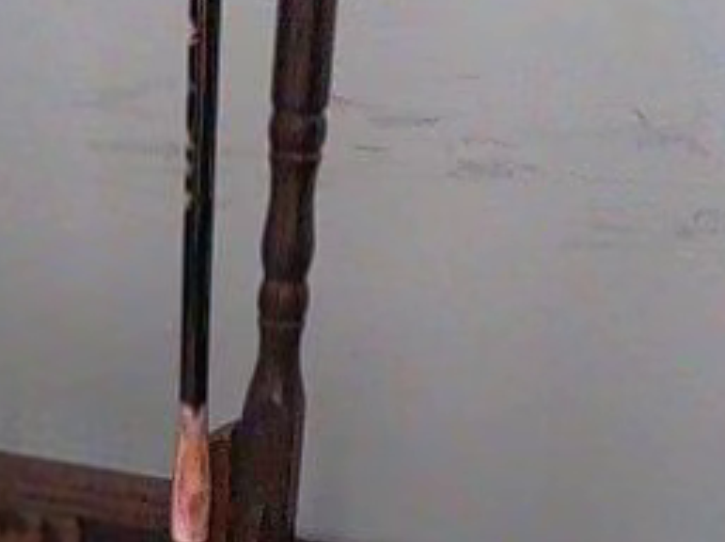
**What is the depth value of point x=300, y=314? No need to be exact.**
approximately 27 centimetres

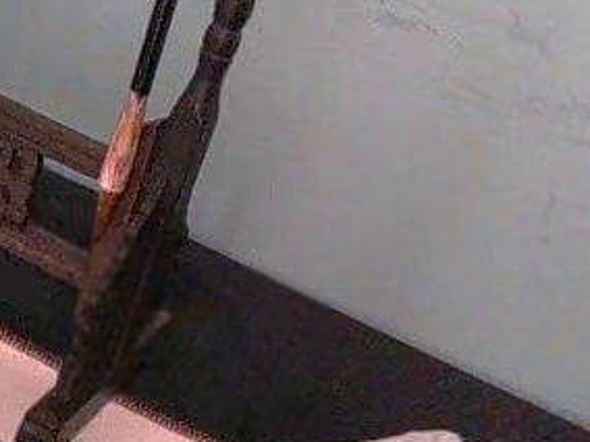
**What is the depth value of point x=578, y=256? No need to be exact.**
approximately 43 centimetres

